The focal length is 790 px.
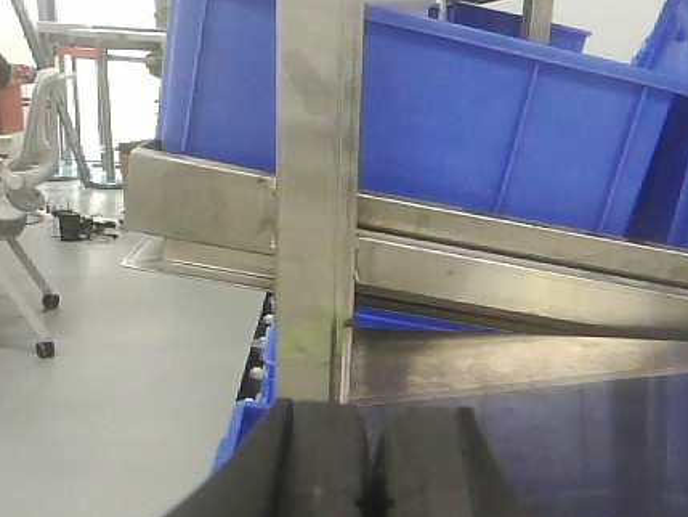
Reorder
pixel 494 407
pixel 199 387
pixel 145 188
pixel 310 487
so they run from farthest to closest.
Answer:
pixel 199 387 > pixel 145 188 > pixel 494 407 > pixel 310 487

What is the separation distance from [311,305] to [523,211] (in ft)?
0.747

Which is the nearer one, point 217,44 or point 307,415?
point 307,415

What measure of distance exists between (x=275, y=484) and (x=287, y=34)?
523mm

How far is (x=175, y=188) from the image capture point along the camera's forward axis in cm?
65.9

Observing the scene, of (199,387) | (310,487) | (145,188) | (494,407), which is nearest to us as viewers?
(310,487)

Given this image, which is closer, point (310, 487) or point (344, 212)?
point (310, 487)

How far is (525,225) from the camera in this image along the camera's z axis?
0.673 m

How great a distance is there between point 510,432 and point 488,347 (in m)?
0.144

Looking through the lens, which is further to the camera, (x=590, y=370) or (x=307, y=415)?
(x=590, y=370)

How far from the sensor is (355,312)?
666 mm

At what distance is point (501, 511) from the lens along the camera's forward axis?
9.0 centimetres

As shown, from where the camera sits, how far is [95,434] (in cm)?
189.7

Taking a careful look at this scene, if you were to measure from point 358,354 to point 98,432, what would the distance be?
1.484 meters

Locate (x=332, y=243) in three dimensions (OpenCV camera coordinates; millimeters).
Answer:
(-9, -12, 621)

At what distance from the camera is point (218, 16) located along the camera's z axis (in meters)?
0.674

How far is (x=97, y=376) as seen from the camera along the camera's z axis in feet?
7.239

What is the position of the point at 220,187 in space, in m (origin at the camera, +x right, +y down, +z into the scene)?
(-0.102, -0.059, 0.658)

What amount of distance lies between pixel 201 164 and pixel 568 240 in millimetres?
315

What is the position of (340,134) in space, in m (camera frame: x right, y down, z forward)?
(-0.002, -0.094, 0.599)

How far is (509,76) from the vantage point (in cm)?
69.4

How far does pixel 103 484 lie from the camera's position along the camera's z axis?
169.9 cm

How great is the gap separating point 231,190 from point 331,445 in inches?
22.32
